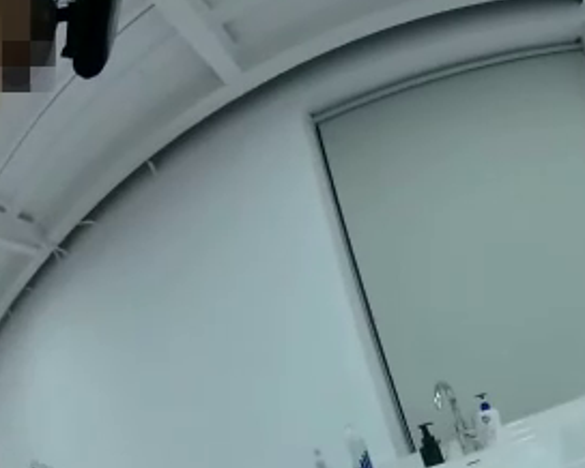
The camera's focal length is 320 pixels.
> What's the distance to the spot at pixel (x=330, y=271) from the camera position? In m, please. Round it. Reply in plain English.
In this image, the depth of the spot at pixel (x=330, y=271) is roughly 1.27 metres.
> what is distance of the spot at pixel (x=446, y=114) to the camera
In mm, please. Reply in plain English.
From the viewpoint of this photo, the spot at pixel (x=446, y=114) is 1490 millimetres away.
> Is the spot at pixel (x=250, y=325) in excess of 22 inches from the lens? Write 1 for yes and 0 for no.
1
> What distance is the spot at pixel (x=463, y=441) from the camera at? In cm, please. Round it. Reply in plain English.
From the viewpoint of this photo, the spot at pixel (x=463, y=441) is 73 centimetres away.
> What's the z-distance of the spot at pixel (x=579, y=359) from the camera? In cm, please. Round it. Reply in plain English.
Looking through the camera, the spot at pixel (x=579, y=359) is about 80 centimetres away.
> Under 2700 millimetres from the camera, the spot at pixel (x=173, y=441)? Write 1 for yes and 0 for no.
1
